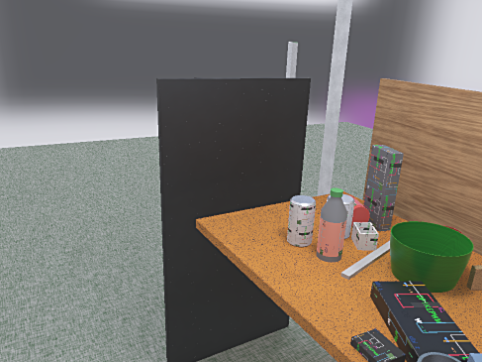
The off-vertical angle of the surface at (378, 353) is 89 degrees.
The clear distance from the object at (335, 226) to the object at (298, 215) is 3.3 cm.
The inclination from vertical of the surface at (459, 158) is 0 degrees.
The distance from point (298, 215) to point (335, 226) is 10.6 cm.
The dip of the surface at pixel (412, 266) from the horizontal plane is 81 degrees.
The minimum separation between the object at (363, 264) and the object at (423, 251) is 3.4 cm.
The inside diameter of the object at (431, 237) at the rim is 17.4 cm.
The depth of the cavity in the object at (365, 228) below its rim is 4.4 cm.
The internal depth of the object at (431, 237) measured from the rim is 9.5 cm.
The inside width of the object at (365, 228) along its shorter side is 4.2 cm.
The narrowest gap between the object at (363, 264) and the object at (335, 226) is 4.1 cm.
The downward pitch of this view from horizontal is 19 degrees.
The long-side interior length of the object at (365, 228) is 6.4 cm.
